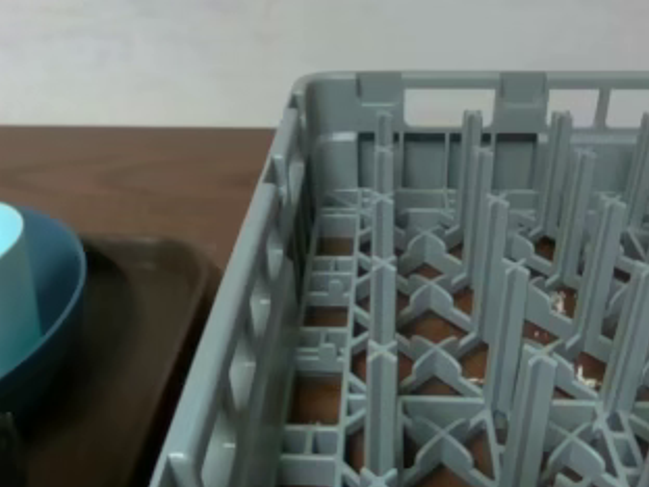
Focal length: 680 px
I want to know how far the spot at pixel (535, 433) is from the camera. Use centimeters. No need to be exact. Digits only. 25
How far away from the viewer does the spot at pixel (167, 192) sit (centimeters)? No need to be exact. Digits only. 53
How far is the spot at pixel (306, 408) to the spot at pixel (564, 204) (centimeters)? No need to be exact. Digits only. 21
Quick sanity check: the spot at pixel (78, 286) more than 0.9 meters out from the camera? No.
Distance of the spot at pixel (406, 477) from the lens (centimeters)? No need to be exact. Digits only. 29
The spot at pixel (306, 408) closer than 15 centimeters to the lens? No.
